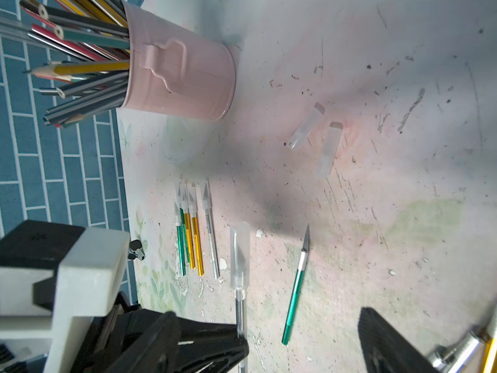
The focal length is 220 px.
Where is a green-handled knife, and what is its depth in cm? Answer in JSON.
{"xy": [306, 238], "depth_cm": 22.1}
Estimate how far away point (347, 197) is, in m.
0.190
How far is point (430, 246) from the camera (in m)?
0.153
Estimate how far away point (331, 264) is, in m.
0.208
